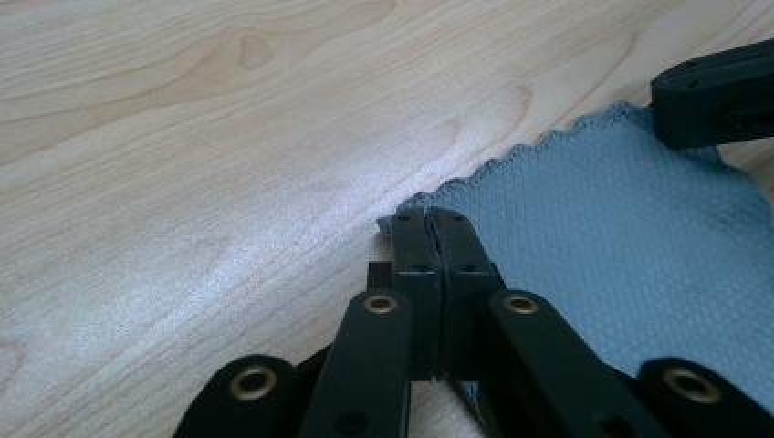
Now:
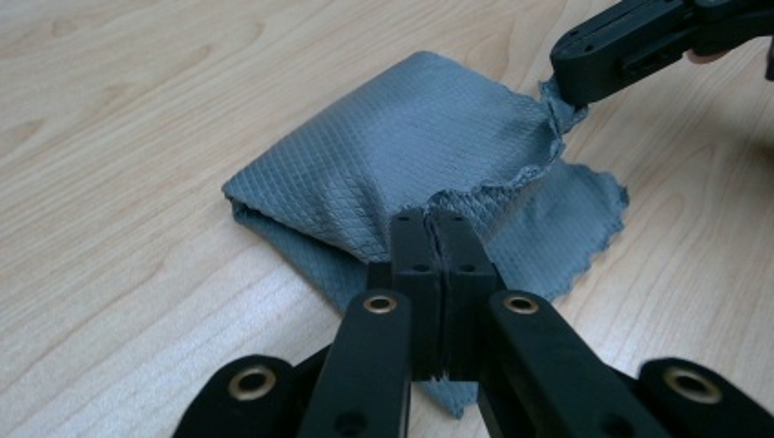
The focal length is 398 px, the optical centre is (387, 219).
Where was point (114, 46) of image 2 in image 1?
[323, 99]
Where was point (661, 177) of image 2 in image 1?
out of view
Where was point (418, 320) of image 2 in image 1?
on the gripper
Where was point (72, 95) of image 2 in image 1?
[267, 193]
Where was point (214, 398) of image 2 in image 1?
on the gripper
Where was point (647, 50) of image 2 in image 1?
moved
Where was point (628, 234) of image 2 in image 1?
out of view
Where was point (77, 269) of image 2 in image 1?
out of view
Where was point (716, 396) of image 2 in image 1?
on the gripper
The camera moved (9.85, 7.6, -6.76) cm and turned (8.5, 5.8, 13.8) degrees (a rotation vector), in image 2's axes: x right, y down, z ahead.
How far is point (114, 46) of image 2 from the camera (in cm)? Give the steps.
In image 1: (323, 99)
Lens distortion: small
With the camera's turn undone = (323, 99) rotated by (-8.5, -5.8, -13.8) degrees = (264, 182)
Parallax in x = 264 - 114 = 150 px
Pixels from centre = 264 - 387 = -123 px
Depth = (focal length · move right - pixels from centre · move ahead) / parallax = (398 · 9.85 - (-123) · (-6.76)) / 150 = (3920.3 - 831.48) / 150 = 3088.82 / 150 = 20.6 cm
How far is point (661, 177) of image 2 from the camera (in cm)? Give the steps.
In image 1: out of view, so can't triangulate
Depth by eye ≈ 19.3 cm
